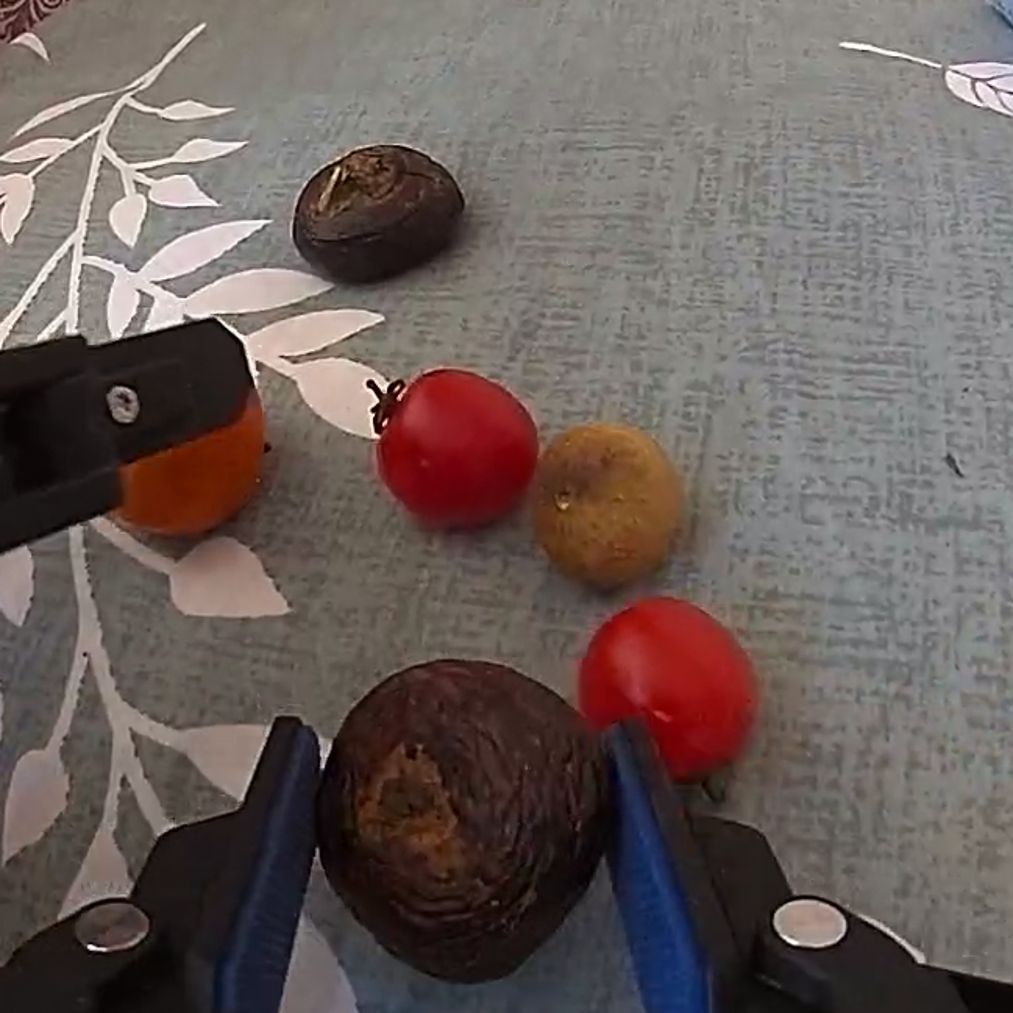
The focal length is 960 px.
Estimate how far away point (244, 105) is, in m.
0.304
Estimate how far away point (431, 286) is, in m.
0.227
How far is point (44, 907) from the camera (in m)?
0.143
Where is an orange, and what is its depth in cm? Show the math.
Position in the image: (189, 487)
Opposite edges: (128, 524), (265, 436)
Apparent size = √((265 − 128)² + (524 − 436)²) = 163 px
Real size ≈ 3.1 cm
Distance = focal length × real size / apparent size = 960 × 3.1 / 163 = 18.3 cm
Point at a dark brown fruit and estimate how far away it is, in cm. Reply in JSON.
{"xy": [458, 818], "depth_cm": 10.5}
